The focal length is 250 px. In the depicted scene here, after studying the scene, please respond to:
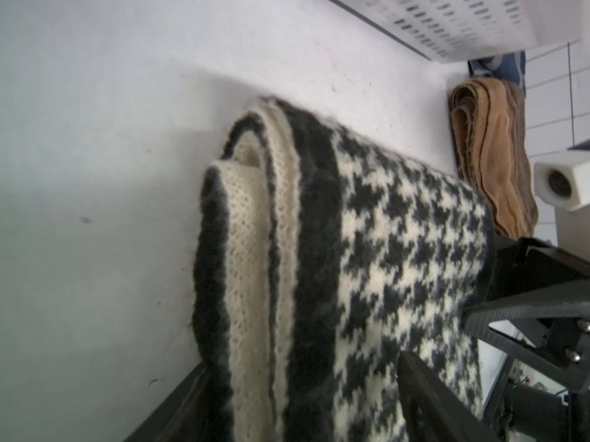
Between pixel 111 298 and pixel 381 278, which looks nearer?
pixel 111 298

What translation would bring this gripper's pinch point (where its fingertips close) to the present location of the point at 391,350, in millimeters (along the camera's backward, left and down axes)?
(-7, -40, 0)

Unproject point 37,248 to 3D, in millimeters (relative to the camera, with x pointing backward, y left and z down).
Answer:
(-65, 68, 7)

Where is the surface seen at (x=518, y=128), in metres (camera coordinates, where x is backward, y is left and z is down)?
(-0.328, -0.298, -0.115)

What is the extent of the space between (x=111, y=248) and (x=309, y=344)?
0.066 metres

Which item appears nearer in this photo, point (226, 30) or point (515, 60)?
point (226, 30)

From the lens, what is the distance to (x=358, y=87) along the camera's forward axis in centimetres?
16.8

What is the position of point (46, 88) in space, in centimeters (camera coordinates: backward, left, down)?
(-6.6, 6.7, -3.3)

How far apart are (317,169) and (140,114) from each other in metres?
0.061

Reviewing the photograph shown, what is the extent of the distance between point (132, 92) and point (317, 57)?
0.333ft

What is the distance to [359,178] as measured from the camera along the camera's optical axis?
86 millimetres

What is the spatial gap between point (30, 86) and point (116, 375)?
79 mm

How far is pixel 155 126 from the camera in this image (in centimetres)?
8.4

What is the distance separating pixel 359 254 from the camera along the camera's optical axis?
0.280 ft

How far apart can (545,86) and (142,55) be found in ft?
2.467

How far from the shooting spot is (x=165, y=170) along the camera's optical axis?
0.282 ft

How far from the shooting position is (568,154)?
0.571 ft

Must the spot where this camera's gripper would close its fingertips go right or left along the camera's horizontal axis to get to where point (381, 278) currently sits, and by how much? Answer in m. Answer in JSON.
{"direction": "right", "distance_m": 0.033}

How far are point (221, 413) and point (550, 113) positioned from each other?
76.1cm

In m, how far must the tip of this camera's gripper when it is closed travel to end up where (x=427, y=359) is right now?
0.081

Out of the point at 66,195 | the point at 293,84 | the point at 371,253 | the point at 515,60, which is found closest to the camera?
the point at 66,195

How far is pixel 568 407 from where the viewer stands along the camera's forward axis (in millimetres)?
319

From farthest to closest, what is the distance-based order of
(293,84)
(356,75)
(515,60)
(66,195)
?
(515,60) → (356,75) → (293,84) → (66,195)

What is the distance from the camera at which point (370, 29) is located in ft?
0.589

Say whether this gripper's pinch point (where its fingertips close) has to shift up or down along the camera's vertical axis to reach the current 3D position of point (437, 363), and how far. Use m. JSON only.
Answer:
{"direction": "down", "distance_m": 0.026}

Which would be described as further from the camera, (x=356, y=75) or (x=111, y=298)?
(x=356, y=75)

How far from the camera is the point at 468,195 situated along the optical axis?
16.3 centimetres
